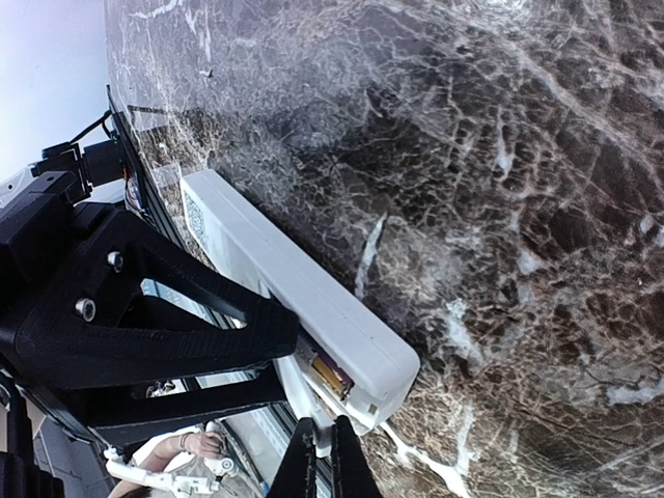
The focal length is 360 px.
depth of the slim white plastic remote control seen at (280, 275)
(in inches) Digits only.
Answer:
4.7
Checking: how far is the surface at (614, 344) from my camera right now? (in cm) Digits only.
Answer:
5.2
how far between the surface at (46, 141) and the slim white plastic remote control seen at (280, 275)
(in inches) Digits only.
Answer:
27.4
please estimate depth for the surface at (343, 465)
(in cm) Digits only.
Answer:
6.7
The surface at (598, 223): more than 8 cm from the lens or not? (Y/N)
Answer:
N
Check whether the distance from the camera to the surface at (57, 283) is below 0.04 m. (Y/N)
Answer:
N
